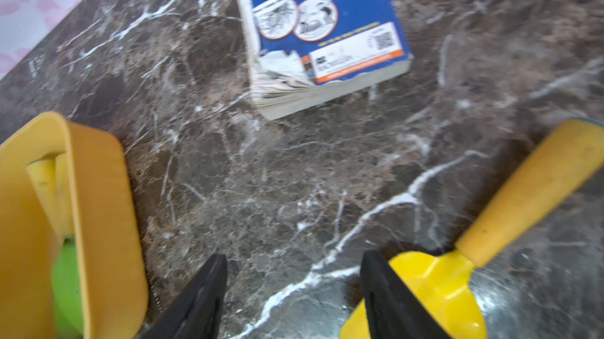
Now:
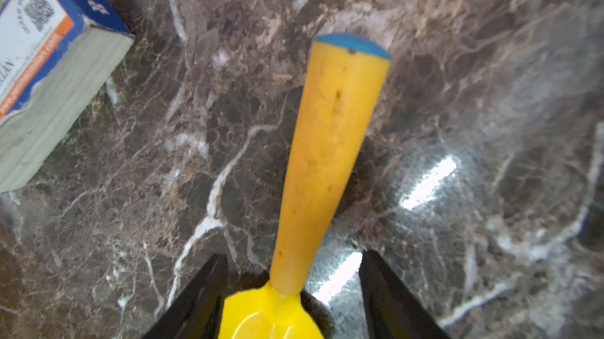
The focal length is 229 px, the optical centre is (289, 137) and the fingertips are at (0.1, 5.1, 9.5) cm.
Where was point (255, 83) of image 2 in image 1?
[483, 126]
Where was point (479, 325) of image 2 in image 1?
out of view
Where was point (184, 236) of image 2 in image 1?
[381, 198]
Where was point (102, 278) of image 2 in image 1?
[294, 202]
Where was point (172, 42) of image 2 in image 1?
[431, 82]
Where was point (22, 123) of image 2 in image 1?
[330, 88]
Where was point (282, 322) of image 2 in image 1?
[444, 290]
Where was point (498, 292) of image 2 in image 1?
out of view
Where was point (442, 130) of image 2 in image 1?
out of view
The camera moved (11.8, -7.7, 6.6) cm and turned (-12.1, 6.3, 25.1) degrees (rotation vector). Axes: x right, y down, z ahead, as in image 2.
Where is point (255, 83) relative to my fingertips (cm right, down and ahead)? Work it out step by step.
Same point in image 1: (483, 126)
Lens distortion: small
Corrected for the turn = (483, 126) rotated by (12.1, -6.3, -25.1) degrees = (423, 4)
Parallax in x = 423 - 255 = 168 px
Pixels from centre = 423 - 289 = 134 px
Depth = (focal length · move right - pixels from centre · move ahead) / parallax = (229 · 11.8 - 134 · 6.6) / 168 = (2702.2 - 884.4) / 168 = 1817.8 / 168 = 10.8 cm
Right of the camera = (x - centre x) · depth / focal length = (255 - 289) · 10.8 / 229 = -1.6 cm
Down from the camera = (y - centre y) · depth / focal length = (83 - 137) · 10.8 / 229 = -2.5 cm
Offset = (right, down, depth) - fingertips = (-1.6, -2.5, 10.8) - (0.1, 5.1, 9.5) = (-1.7, -7.6, 1.3) cm
Between the fingers? no
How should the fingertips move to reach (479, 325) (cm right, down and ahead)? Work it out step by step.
Same point in image 1: out of view, so can't triangulate
Depth ≈ 10.2 cm
Right of the camera ≈ 8.5 cm
Down from the camera ≈ 7.9 cm
Offset = (right, down, depth) - fingertips = (8.5, 7.9, 10.2) - (0.1, 5.1, 9.5) = (8.4, 2.8, 0.7) cm
Between the fingers? no
